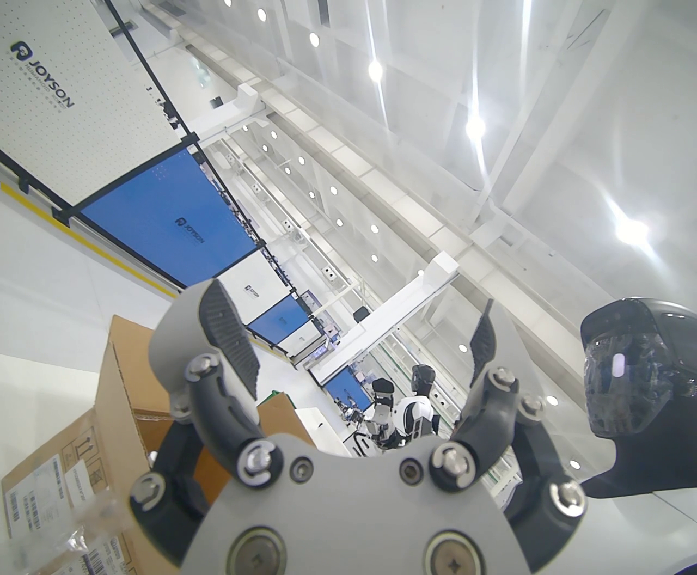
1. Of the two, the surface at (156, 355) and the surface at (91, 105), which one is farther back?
the surface at (91, 105)
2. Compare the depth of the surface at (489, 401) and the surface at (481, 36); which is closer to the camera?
the surface at (489, 401)
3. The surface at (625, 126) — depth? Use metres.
2.77 meters
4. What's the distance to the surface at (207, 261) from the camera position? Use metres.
2.76 meters
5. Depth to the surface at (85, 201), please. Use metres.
1.76 meters
